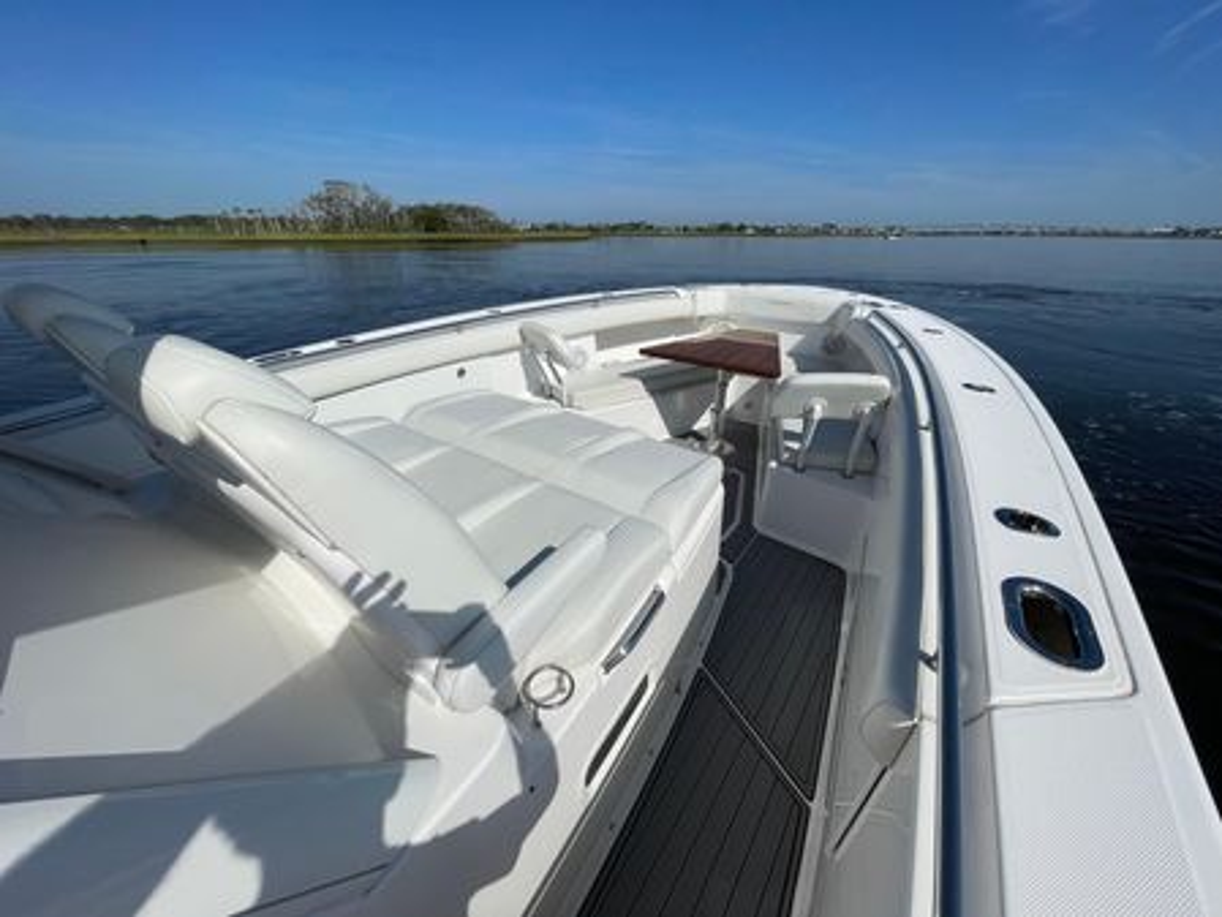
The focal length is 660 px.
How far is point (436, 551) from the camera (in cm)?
125.7
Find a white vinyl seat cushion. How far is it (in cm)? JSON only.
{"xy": [529, 526], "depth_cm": 187.8}
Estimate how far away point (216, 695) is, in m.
1.246
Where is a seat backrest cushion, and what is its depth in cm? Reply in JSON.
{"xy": [360, 523], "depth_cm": 116.6}
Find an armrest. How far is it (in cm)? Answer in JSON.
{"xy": [515, 624], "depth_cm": 136.6}
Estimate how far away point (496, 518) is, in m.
1.913
